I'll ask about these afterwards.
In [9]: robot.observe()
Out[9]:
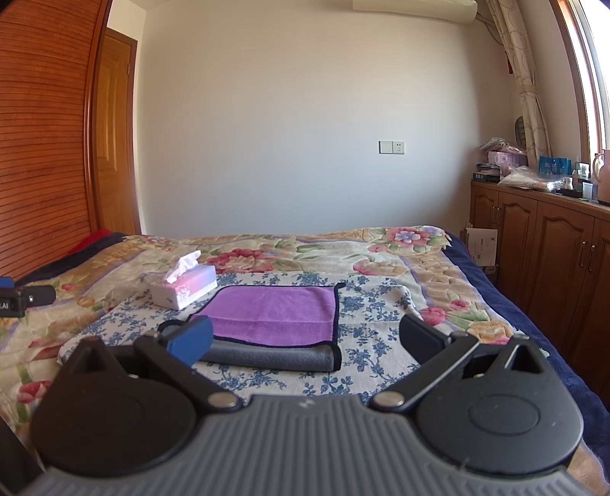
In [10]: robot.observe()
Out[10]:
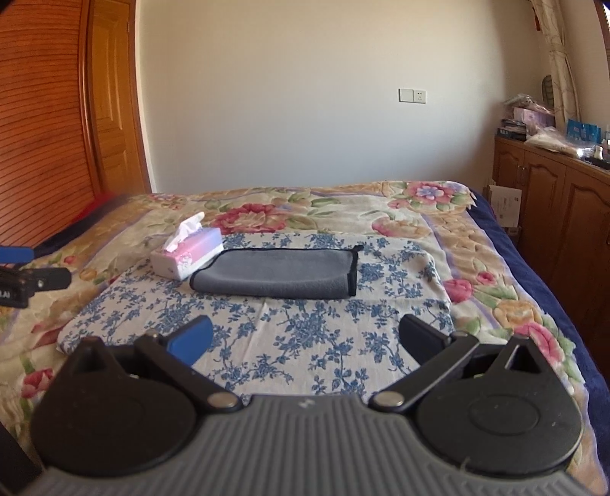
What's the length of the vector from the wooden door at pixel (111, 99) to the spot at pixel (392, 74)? approx. 1.86 metres
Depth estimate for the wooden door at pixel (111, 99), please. approx. 1.38 metres
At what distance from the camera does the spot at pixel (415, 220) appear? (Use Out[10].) approx. 0.79 metres
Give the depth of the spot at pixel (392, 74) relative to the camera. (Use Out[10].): approx. 1.41 metres
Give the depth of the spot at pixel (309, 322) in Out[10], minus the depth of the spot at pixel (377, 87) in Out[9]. -1.19 metres
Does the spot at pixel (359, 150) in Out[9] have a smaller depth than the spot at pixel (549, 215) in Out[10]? no
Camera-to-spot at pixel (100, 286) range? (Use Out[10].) approx. 0.56 metres
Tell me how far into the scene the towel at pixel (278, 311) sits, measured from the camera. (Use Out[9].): approx. 0.55 metres
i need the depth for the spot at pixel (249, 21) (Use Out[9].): approx. 1.51 metres
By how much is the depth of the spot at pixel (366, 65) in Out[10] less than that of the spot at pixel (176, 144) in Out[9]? 0.42 metres
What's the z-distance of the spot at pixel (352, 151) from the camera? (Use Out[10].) approx. 1.68 metres
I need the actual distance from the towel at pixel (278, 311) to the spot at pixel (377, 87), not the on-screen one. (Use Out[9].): approx. 1.67 metres
